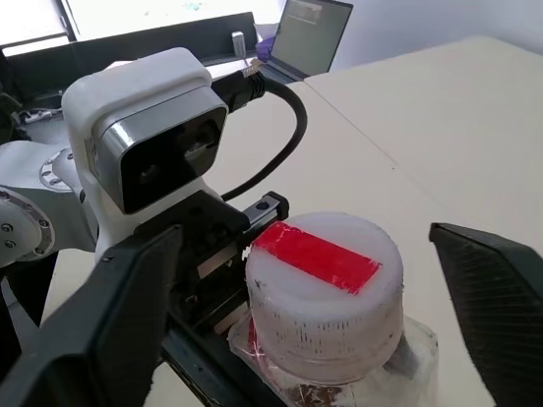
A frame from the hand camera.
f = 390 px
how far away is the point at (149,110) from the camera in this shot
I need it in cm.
11.1 centimeters.
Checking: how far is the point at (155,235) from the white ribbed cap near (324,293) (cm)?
4.0 centimeters.
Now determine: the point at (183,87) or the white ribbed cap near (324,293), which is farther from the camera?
The point at (183,87).
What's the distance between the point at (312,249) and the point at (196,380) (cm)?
6.2 centimeters.
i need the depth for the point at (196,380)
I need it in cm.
12.3 centimeters.
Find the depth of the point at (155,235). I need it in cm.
8.8 centimeters.
